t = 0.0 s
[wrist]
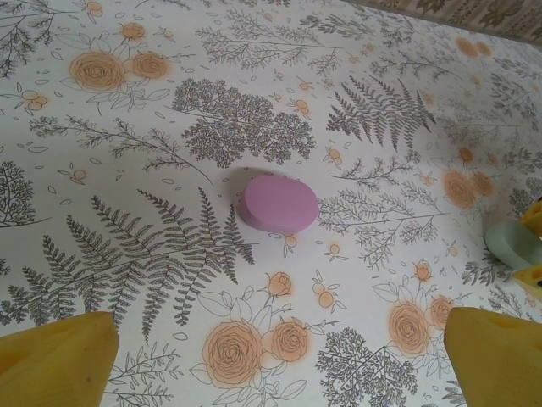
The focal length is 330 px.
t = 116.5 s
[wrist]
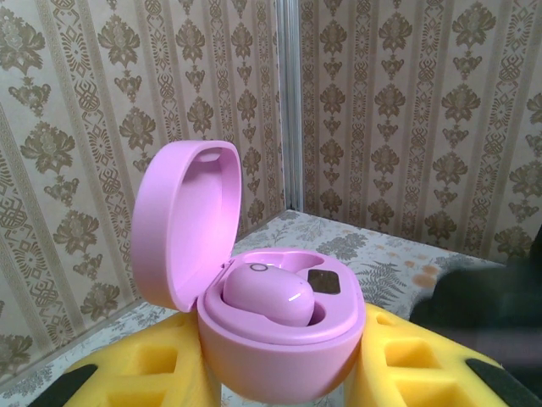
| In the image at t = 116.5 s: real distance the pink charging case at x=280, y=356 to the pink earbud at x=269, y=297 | 1.2 centimeters. |
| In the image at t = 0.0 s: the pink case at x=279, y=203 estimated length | 5.9 centimeters. |
